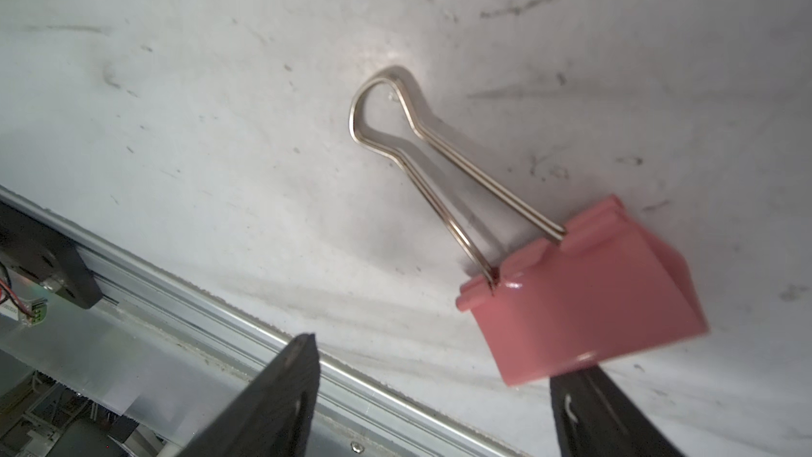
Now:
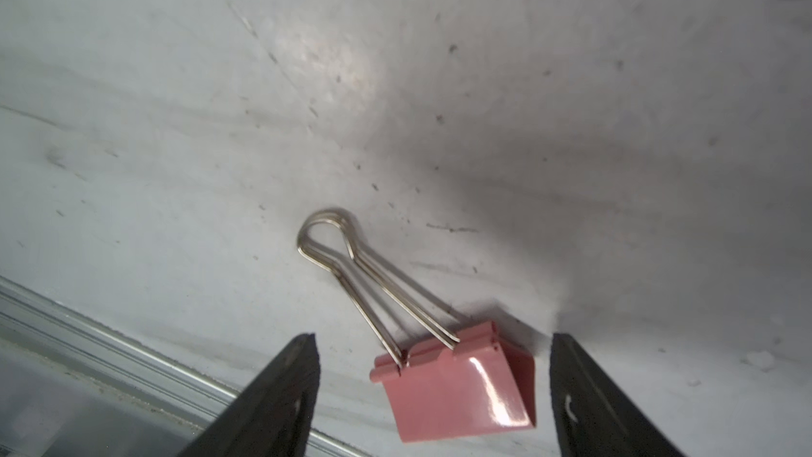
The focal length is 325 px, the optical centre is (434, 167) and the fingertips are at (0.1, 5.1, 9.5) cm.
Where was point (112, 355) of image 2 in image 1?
[205, 320]
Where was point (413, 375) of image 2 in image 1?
[510, 291]
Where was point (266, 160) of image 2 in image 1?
out of view
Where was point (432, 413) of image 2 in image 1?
[541, 338]
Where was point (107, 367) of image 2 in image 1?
[205, 335]
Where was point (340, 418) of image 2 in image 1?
[424, 375]
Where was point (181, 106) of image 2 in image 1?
out of view
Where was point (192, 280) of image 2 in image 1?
[248, 204]
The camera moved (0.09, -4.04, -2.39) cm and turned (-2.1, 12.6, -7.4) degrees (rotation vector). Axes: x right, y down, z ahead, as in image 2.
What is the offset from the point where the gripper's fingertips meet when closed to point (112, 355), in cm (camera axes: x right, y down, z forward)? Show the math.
Same point in image 1: (205, 320)
Lens distortion: small
Without the rotation = (205, 320) rotated by (2.1, -12.6, 7.4) degrees = (59, 296)
Parallax in y = 296 - 355 = -59 px
Pixels from centre = 296 - 167 = 129 px
Depth = (focal length * move down - pixels from centre * move ahead) / parallax = (325 * (-4.04) - 129 * (-2.39)) / (-59) = (-1313 - (-308.31)) / (-59) = -1004.69 / (-59) = 17.0 cm
Right of the camera ~ -16.9 cm
Down from the camera ~ 9.3 cm
Offset = (right, down, depth) - fingertips = (-16.9, 9.3, 17.0) - (0.1, 5.1, 9.5) = (-17.0, 4.2, 7.5) cm
Would closing now pinch that exact spot? no
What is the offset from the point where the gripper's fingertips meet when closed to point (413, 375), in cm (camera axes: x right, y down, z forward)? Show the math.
Same point in image 1: (510, 291)
Lens distortion: small
Without the rotation = (510, 291) rotated by (2.1, -12.6, 7.4) degrees = (422, 279)
Parallax in y = 279 - 375 = -96 px
Pixels from centre = 279 - 167 = 112 px
Depth = (focal length * move down - pixels from centre * move ahead) / parallax = (325 * (-4.04) - 112 * (-2.39)) / (-96) = (-1313 - (-267.68)) / (-96) = -1045.32 / (-96) = 10.9 cm
Right of the camera ~ -0.7 cm
Down from the camera ~ 6.5 cm
Offset = (right, down, depth) - fingertips = (-0.7, 6.5, 10.9) - (0.1, 5.1, 9.5) = (-0.8, 1.4, 1.4) cm
Would closing now pinch that exact spot? no
